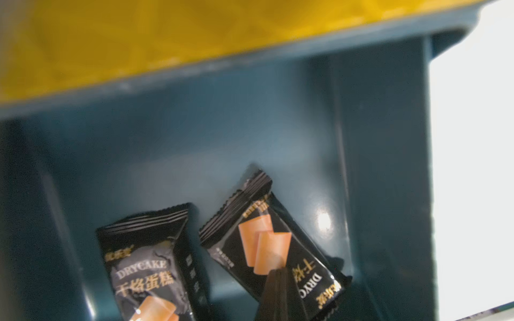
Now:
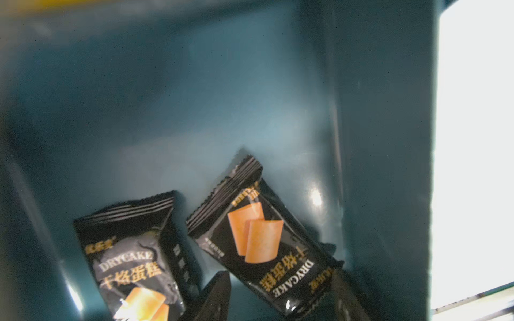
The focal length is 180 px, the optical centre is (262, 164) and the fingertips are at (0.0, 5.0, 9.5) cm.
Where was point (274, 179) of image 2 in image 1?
[283, 194]
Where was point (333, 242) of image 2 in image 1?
[341, 256]
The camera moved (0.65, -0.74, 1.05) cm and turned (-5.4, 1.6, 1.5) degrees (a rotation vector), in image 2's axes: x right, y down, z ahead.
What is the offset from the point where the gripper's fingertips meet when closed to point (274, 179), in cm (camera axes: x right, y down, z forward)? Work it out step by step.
Same point in image 1: (283, 194)
Lens distortion: small
Without the rotation = (283, 194) rotated by (5.4, -1.6, -1.5) degrees = (278, 176)
Parallax in x = 278 - 274 = 4 px, too small to triangulate
Depth ≈ 12.3 cm
Right of the camera = (x - centre x) · depth / focal length = (274 - 262) · 12.3 / 180 = 0.8 cm
Down from the camera = (y - centre y) · depth / focal length = (179 - 164) · 12.3 / 180 = 1.0 cm
Offset = (right, down, depth) - fingertips = (0.8, 1.0, 12.3) - (0.0, 5.0, 9.5) = (0.8, -4.0, 2.8) cm
Would closing now pinch that exact spot? no
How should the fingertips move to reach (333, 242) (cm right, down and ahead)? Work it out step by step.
Same point in image 1: (341, 256)
Lens distortion: small
Without the rotation = (341, 256) rotated by (5.4, -1.6, -1.5) degrees = (334, 233)
Parallax in y = 233 - 242 = -9 px, too small to triangulate
Depth ≈ 13.7 cm
Right of the camera ≈ 5.4 cm
Down from the camera ≈ 5.5 cm
Offset = (right, down, depth) - fingertips = (5.4, 5.5, 13.7) - (0.0, 5.0, 9.5) = (5.4, 0.5, 4.2) cm
Would closing now pinch that exact spot? no
